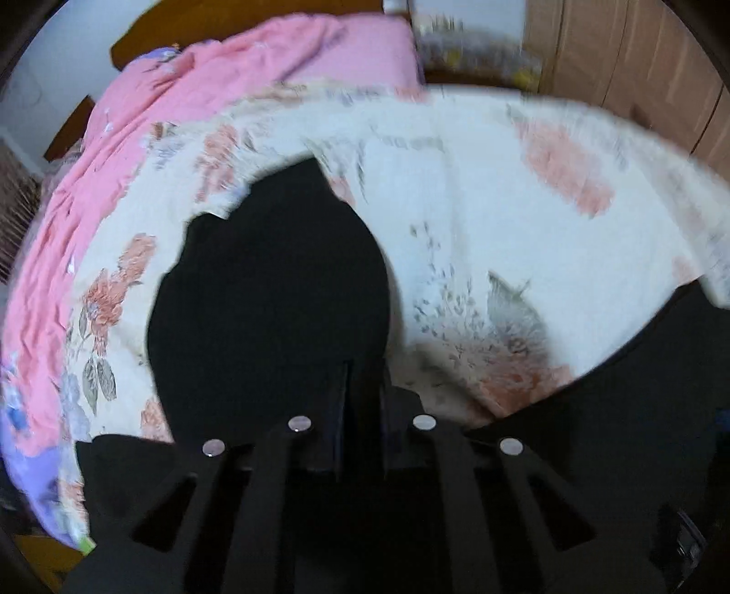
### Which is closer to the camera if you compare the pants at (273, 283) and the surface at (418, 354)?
The surface at (418, 354).

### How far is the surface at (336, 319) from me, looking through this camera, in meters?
0.151 m.

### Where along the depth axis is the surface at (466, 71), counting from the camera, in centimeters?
83.0 cm.

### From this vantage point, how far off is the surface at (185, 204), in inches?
9.5 in.

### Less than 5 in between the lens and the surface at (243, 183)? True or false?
False.

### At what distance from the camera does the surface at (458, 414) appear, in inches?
5.1 in.

